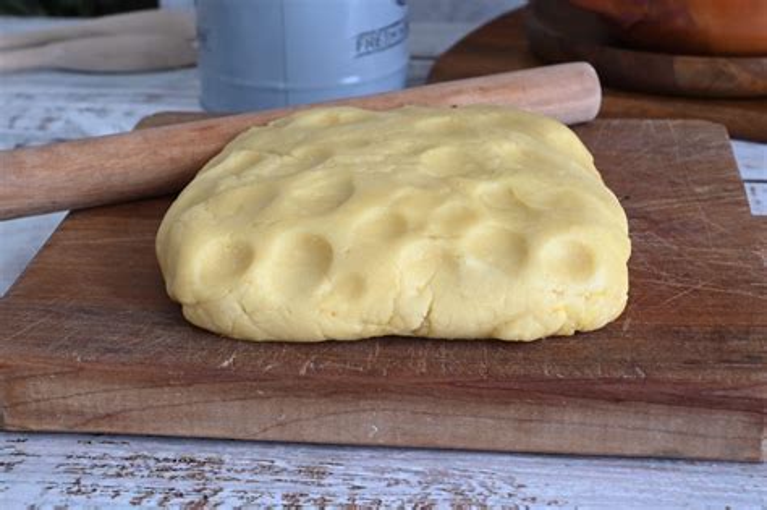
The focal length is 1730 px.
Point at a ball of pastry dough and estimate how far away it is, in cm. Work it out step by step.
Pixel: (397, 230)
Edge pixels: (157, 237), (627, 227)
Apparent size = sqrt((627 - 157)**2 + (237 - 227)**2) = 470 px
Physical size ~ 17.0 cm
Distance = focal length * physical size / apparent size = 1730 * 17.0 / 470 = 62.6 cm
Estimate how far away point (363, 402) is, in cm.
59.8
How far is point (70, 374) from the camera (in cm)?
60.5
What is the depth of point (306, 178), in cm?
65.7
